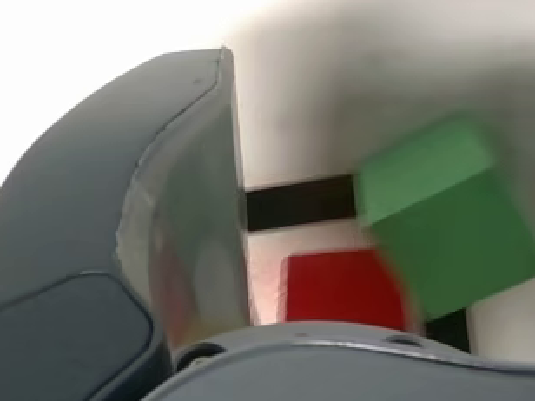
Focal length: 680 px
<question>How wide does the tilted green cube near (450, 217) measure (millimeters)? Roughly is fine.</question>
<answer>38</answer>
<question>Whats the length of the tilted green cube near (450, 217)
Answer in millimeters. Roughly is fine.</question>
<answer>54</answer>
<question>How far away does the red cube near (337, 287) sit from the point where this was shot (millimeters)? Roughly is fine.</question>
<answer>231</answer>
